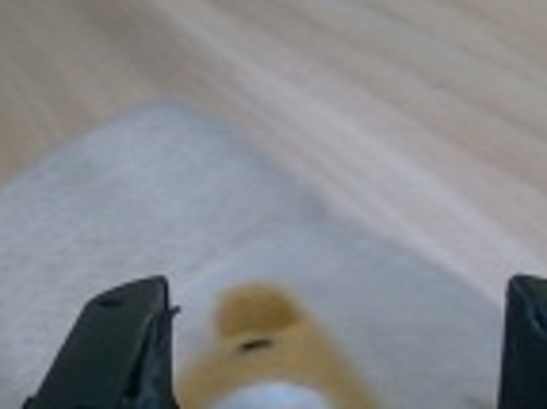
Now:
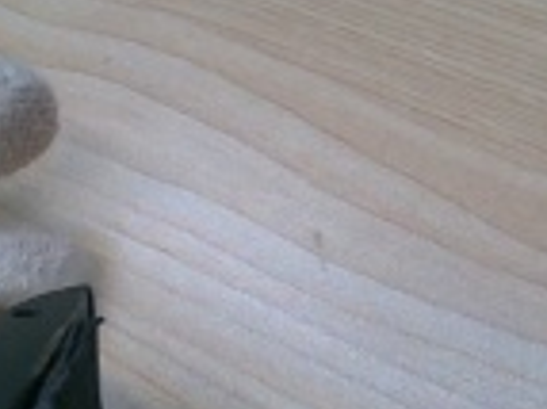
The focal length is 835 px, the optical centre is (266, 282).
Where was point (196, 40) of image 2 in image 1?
out of view
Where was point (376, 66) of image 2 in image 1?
out of view
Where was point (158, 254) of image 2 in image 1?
out of view
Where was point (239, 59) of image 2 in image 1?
out of view
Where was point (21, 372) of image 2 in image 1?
on the gripper
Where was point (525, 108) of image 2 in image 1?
out of view
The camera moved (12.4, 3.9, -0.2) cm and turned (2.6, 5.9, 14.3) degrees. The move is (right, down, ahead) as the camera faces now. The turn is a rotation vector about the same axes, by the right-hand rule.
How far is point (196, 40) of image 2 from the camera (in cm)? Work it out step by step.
Same point in image 1: out of view, so can't triangulate
Estimated depth ≈ 19.9 cm
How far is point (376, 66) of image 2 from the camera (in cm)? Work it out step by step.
Same point in image 1: out of view, so can't triangulate
Estimated depth ≈ 18.7 cm
